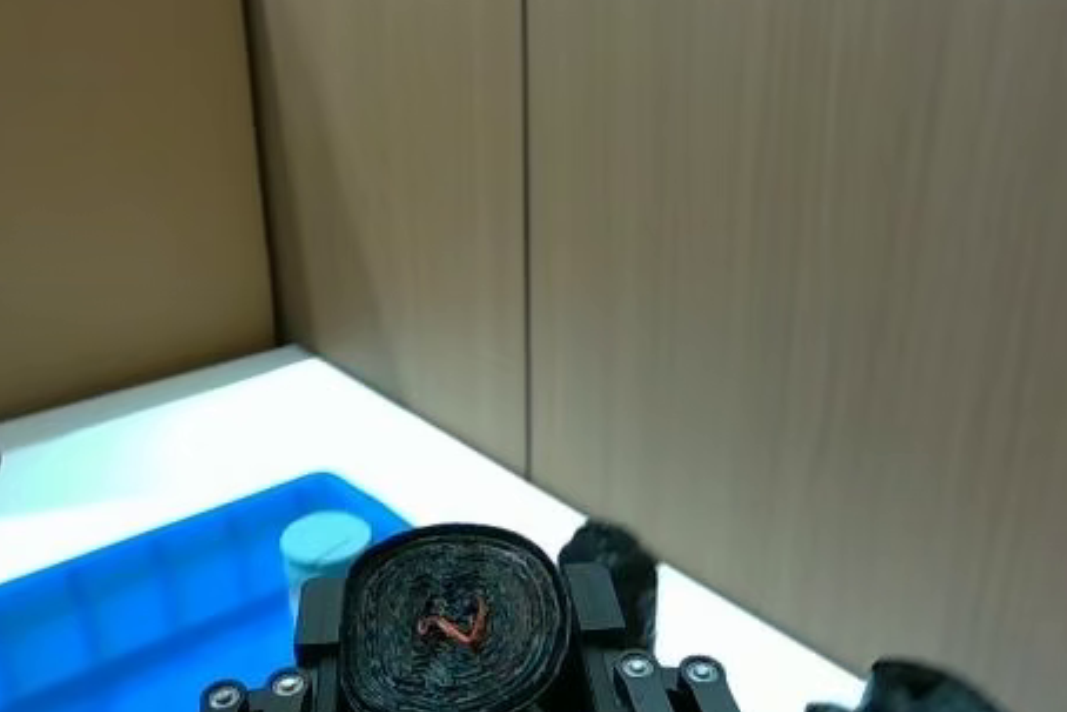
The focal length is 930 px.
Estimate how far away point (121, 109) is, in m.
0.860
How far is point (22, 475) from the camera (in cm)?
75.5
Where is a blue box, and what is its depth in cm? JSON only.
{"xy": [71, 668], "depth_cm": 51.2}
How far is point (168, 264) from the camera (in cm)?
92.3
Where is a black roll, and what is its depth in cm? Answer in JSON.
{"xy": [457, 609], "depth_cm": 14.4}
